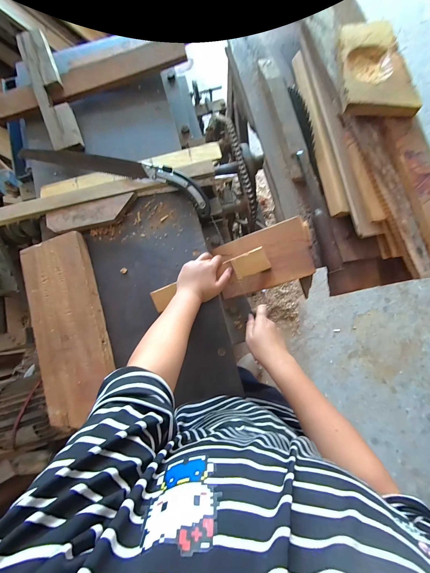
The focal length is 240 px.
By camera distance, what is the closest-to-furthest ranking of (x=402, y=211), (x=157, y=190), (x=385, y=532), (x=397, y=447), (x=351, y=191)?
(x=385, y=532) < (x=402, y=211) < (x=351, y=191) < (x=157, y=190) < (x=397, y=447)

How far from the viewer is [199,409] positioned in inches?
19.52

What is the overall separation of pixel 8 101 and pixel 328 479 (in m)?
1.033

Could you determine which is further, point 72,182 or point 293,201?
point 72,182

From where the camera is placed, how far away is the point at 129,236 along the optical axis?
23.14 inches

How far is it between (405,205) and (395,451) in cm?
142.1

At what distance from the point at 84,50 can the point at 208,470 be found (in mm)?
982

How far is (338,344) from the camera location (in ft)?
4.307

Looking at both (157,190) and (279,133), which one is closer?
(279,133)

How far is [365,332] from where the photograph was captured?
1.333 meters

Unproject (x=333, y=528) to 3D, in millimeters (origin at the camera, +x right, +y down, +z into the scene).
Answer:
(88, 180, 175)

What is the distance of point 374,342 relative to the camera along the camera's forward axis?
4.338ft

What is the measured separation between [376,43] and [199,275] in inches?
22.16

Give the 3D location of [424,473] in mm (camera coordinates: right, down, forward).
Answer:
(1059, 946, 1194)

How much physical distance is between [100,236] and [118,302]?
0.176 m

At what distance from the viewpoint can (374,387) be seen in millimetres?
1271

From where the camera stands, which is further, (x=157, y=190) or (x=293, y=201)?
(x=157, y=190)

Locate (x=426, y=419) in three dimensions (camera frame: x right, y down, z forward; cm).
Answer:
(112.4, 70.5, 125.2)

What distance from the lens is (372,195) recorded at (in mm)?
454

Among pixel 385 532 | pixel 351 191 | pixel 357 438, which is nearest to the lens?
pixel 385 532

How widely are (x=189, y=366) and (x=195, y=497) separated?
0.370 m

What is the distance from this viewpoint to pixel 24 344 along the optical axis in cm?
73.8

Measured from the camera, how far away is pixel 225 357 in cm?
55.5
